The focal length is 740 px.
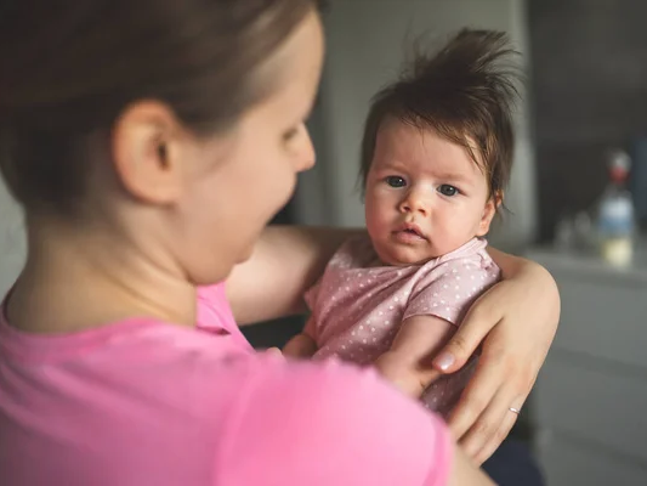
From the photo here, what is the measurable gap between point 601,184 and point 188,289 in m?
2.21

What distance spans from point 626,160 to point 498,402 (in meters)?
1.94

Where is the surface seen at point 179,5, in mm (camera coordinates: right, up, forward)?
(-96, 158, 494)

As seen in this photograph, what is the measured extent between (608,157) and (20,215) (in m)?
2.27

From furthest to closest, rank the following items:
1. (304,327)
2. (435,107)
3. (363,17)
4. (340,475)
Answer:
(363,17) > (304,327) > (435,107) > (340,475)

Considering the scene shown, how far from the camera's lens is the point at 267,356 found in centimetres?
54

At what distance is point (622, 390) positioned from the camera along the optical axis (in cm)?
219

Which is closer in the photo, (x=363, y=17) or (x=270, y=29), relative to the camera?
(x=270, y=29)

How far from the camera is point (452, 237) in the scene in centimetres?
86

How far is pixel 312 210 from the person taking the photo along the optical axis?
2.86 m

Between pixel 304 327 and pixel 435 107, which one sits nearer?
pixel 435 107

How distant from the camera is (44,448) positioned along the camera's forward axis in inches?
21.5

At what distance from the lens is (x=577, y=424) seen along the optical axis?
2.31m

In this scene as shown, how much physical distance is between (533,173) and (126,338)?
7.73 ft

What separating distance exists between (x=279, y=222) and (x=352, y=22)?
1.89m

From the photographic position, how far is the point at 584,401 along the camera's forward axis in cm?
230

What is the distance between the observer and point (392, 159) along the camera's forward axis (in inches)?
34.4

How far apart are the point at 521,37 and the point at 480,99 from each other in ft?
6.21

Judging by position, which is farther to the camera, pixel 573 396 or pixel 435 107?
pixel 573 396

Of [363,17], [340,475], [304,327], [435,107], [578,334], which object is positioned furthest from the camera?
[363,17]

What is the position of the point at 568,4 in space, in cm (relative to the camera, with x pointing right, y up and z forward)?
(82, 80, 250)

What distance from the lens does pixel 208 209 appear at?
1.86ft

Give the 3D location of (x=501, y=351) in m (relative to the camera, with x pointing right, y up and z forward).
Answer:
(0.18, -0.11, 0.74)
